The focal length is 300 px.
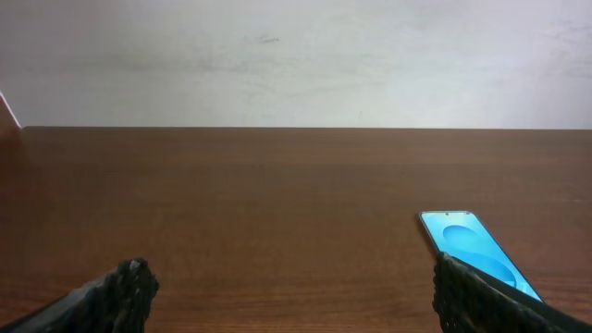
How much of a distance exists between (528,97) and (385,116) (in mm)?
286

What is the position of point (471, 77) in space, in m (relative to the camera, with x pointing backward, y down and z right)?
(-0.572, -0.172, 0.334)

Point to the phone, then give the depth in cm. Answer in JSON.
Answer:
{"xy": [472, 249], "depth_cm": 32.3}

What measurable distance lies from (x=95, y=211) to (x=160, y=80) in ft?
0.940

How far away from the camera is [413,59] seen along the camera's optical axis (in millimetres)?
554

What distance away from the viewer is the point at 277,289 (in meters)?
0.286

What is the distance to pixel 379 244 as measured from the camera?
339 millimetres

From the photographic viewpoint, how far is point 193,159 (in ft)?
1.640

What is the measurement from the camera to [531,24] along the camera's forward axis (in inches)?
20.76

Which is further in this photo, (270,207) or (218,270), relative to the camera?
(270,207)

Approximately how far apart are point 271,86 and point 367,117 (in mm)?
202

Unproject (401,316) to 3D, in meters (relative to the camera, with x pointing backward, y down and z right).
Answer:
(-0.263, 0.132, 0.093)

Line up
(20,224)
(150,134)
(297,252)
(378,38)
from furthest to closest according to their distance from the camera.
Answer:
(150,134) → (378,38) → (20,224) → (297,252)

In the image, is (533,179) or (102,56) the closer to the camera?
(533,179)

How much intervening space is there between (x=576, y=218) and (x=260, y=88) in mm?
519

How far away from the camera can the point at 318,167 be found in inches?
19.07

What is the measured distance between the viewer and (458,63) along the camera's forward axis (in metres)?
0.558

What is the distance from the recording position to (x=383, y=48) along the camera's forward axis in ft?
1.784
